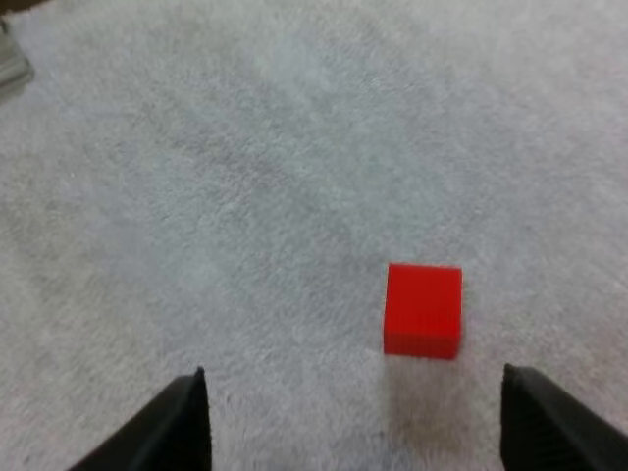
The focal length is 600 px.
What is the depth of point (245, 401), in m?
0.324
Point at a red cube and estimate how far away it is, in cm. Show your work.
Position in the image: (422, 309)
Opposite edges: (385, 308), (461, 313)
Size in pixels = sqrt((461 - 385)^2 + (313 - 308)^2) = 76 px
Physical size ≈ 3.8 cm
Distance = focal length * physical size / size in pixels = 600 * 3.8 / 76 = 30.0 cm
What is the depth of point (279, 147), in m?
0.400
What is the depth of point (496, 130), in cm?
39.9
